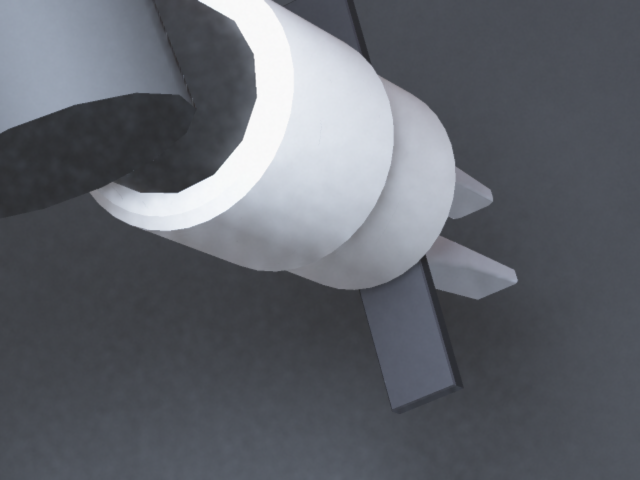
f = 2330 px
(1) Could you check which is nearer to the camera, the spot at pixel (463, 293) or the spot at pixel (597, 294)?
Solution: The spot at pixel (463, 293)
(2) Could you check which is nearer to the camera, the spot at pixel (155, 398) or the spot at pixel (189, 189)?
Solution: The spot at pixel (189, 189)
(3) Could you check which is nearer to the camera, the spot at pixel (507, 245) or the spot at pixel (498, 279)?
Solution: The spot at pixel (498, 279)
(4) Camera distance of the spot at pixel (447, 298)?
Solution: Around 882 mm
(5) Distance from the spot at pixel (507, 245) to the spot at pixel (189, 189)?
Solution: Around 325 mm
